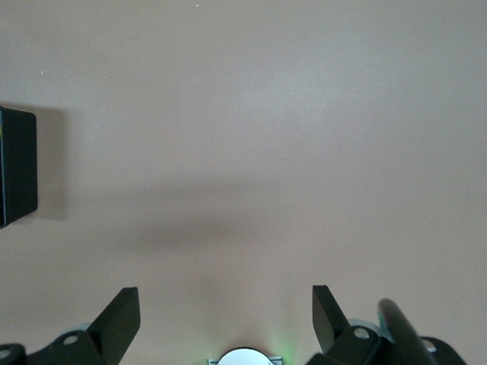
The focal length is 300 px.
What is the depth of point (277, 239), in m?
0.668
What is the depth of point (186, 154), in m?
0.645
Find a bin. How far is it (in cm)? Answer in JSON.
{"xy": [17, 168], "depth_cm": 58.7}
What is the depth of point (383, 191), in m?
0.641
